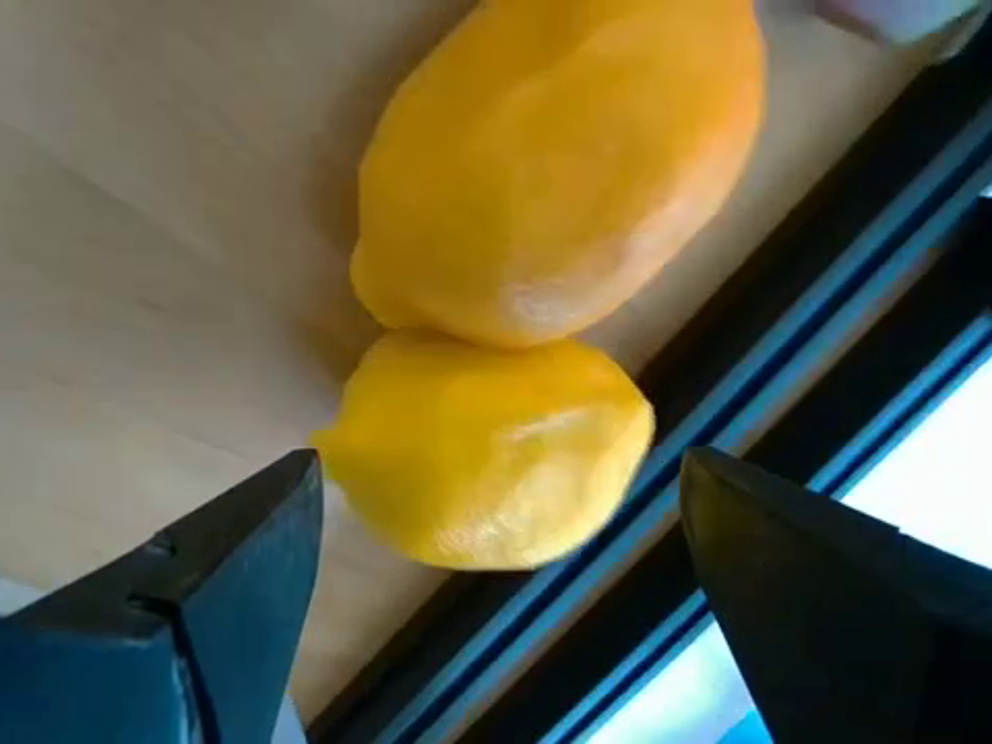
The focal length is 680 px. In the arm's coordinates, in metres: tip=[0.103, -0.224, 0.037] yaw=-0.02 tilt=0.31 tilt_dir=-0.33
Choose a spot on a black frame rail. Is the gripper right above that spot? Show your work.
Black frame rail: at (848, 269)
Going straight down, the gripper lands at: (479, 465)
Gap right in the picture ≈ 0.099 m
Gap up in the picture ≈ 0.019 m
Picture right, in the arm's axes = (cos(yaw), sin(yaw)) = (cos(-0.02), sin(-0.02)) = (1.000, -0.020)
Picture up, in the arm's axes = (-sin(yaw), cos(yaw)) = (0.020, 1.000)
Move = gap right × picture right + gap up × picture up = 0.099 × (1.000, -0.020) + 0.019 × (0.020, 1.000) = (0.099, 0.017) m
Target = tip + move = (0.103, -0.224) + (0.099, 0.017) = (0.202, -0.207) m
Distance to move = √(0.099² + 0.017²) = 0.100 m
Lined up (within 0.02 m)? 0.100 ≥ 0.02, so no
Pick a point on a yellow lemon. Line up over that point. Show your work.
Yellow lemon: at (484, 455)
Going straight down, the gripper lands at: (479, 465)
Gap right in the picture ≈ 0.001 m
Gap up in the picture ≈ 0.001 m
Picture right, in the arm's axes = (cos(yaw), sin(yaw)) = (cos(-0.02), sin(-0.02)) = (1.000, -0.020)
Picture up, in the arm's axes = (-sin(yaw), cos(yaw)) = (0.020, 1.000)
Move = gap right × picture right + gap up × picture up = 0.001 × (1.000, -0.020) + 0.001 × (0.020, 1.000) = (0.001, 0.001) m
Target = tip + move = (0.103, -0.224) + (0.001, 0.001) = (0.104, -0.223) m
Distance to move = √(0.001² + 0.001²) = 0.001 m
Lined up already (within 0.02 m)? 0.001 < 0.02, so yes
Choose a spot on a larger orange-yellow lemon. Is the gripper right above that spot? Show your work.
Larger orange-yellow lemon: at (565, 156)
Going straight down, the gripper lands at: (479, 465)
Gap right in the picture ≈ 0.009 m
Gap up in the picture ≈ 0.050 m
Picture right, in the arm's axes = (cos(yaw), sin(yaw)) = (cos(-0.02), sin(-0.02)) = (1.000, -0.020)
Picture up, in the arm's axes = (-sin(yaw), cos(yaw)) = (0.020, 1.000)
Move = gap right × picture right + gap up × picture up = 0.009 × (1.000, -0.020) + 0.050 × (0.020, 1.000) = (0.010, 0.050) m
Target = tip + move = (0.103, -0.224) + (0.010, 0.050) = (0.113, -0.174) m
Distance to move = √(0.010² + 0.050²) = 0.051 m
Lined up (within 0.02 m)? 0.051 ≥ 0.02, so no
